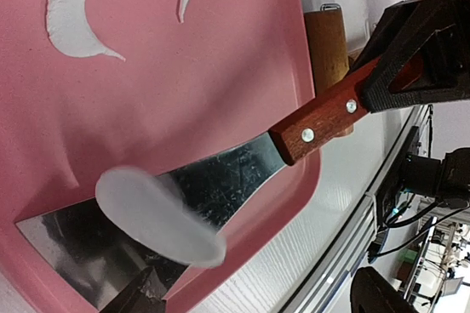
viewer distance to the pink tray at (201, 83): 15 cm.
horizontal and vertical end effector correction for the wooden rolling pin at (324, 25): Right: 5 cm, up: 8 cm.
Fingers up or down in cam image for the pink tray at (201, 83): Up.
the wooden rolling pin at (324, 25) axial distance ahead of gripper: 16 cm.
the pink tray at (201, 83) left-right offset from the fingertips: Left: 3 cm.
